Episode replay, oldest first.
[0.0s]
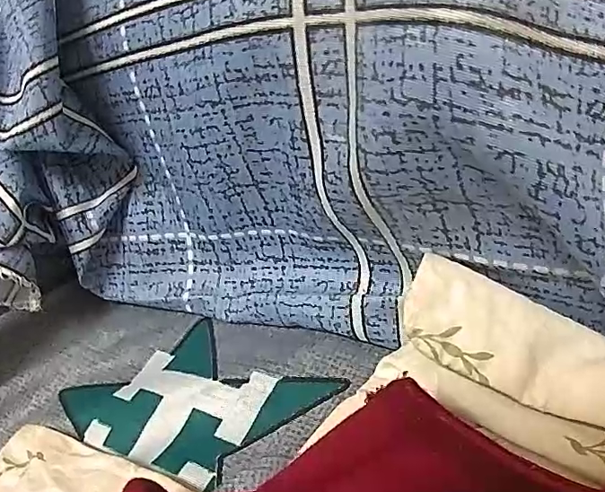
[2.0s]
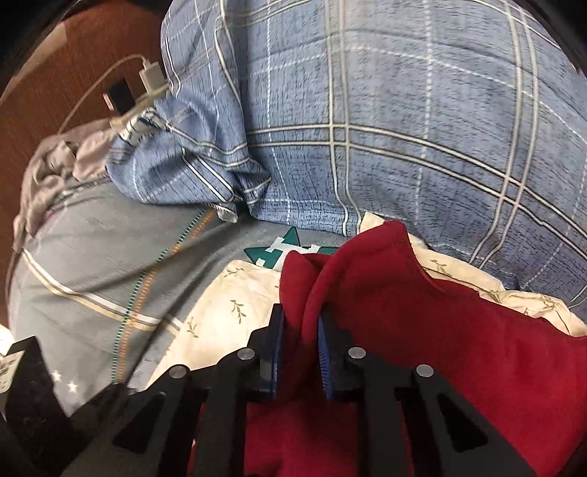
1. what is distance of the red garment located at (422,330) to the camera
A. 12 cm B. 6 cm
A.
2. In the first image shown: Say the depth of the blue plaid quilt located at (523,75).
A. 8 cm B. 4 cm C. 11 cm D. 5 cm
C.
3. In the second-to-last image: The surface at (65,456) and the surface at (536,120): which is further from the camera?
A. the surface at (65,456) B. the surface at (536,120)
A.
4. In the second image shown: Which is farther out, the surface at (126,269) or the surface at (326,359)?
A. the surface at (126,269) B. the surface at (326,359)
A.
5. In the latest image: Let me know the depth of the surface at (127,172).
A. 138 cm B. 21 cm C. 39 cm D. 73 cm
B.
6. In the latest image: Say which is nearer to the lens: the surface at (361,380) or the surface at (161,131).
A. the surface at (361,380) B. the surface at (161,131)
A.
